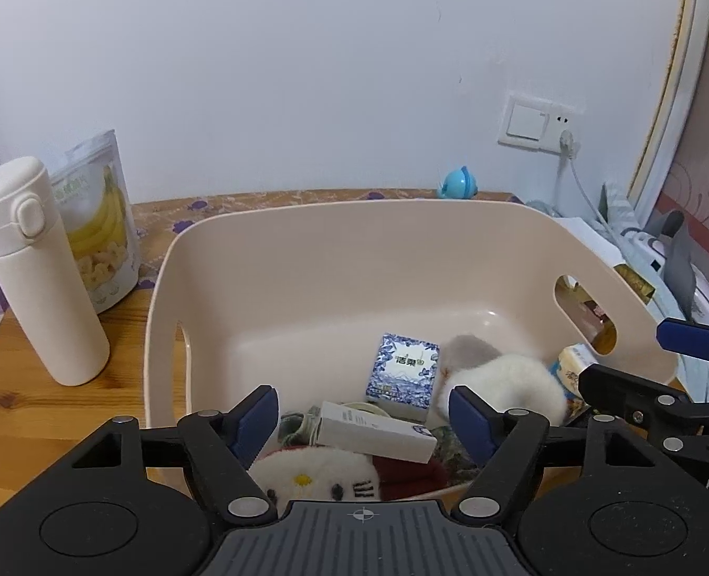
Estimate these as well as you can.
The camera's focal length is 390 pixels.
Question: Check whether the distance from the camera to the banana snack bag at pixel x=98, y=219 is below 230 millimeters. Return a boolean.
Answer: false

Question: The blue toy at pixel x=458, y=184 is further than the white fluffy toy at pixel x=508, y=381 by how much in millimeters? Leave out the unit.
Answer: 247

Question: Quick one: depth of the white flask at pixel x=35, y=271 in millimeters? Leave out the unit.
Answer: 193

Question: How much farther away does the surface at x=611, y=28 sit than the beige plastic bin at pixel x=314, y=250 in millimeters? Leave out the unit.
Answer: 163

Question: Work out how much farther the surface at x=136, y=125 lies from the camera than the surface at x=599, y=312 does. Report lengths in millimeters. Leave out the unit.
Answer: 138

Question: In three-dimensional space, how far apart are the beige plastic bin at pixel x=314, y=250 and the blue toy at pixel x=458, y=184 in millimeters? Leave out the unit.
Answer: 290

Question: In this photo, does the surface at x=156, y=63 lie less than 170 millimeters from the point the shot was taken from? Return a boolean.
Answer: false

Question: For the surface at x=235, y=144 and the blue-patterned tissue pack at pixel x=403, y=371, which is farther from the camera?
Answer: surface at x=235, y=144

